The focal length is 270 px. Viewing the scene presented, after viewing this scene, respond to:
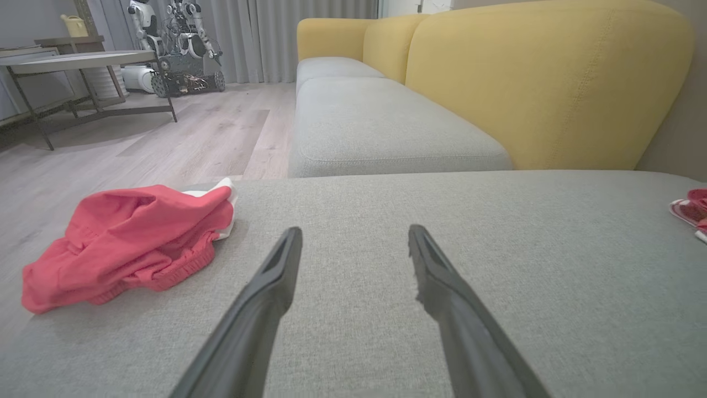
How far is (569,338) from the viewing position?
21.2 cm

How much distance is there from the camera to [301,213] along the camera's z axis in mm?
355

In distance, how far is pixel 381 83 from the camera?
1.298 meters

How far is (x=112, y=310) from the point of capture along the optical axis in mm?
234

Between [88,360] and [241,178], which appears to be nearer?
[88,360]

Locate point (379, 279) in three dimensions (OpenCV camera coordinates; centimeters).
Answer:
(2.5, 6.6, 25.8)

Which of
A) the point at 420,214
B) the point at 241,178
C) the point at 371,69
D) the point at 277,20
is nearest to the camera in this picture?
the point at 420,214

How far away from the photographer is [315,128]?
729mm

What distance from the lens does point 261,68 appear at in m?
3.341

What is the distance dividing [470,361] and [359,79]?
1.442 meters

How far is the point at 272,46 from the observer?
3.237 metres

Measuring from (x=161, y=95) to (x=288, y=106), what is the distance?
4.476 feet

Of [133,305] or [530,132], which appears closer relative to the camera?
[133,305]

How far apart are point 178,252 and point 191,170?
3.994ft

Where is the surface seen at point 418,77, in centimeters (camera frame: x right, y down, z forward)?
(32.5, -66.9, 134.0)

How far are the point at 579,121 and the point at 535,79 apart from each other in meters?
0.150

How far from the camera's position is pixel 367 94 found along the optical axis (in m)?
1.037
